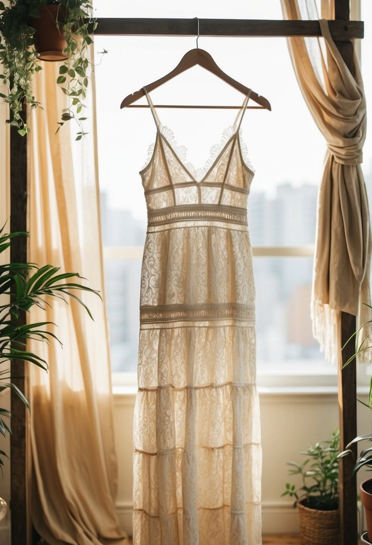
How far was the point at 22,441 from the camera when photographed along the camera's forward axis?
2409mm

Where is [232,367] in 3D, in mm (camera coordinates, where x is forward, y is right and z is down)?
(2103, 163, 331)

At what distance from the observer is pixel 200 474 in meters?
2.13

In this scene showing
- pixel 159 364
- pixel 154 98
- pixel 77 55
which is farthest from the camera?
pixel 154 98

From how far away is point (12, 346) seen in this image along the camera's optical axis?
235cm

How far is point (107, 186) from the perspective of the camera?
295 cm

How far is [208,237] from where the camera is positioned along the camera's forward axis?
6.95 ft

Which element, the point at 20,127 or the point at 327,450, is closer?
the point at 20,127

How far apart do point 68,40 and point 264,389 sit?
1758 millimetres

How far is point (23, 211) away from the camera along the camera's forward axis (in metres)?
2.40

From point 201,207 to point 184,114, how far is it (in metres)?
0.98

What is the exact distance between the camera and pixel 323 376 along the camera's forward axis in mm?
2944

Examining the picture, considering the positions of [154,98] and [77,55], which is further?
[154,98]

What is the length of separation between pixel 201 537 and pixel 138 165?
1.70 m

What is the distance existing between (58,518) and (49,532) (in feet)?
0.22

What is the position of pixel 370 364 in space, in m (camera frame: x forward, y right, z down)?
(2.58, 0.79, 0.40)

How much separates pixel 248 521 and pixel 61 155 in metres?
1.63

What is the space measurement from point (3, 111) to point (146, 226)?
2.73 ft

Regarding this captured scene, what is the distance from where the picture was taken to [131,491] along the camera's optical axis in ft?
9.24

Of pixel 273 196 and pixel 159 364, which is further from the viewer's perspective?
pixel 273 196

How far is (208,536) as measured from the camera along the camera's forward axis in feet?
6.96

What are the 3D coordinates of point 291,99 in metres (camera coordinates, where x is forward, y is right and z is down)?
(2.93, 0.51, -0.84)

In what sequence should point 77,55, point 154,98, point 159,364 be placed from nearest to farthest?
point 159,364, point 77,55, point 154,98
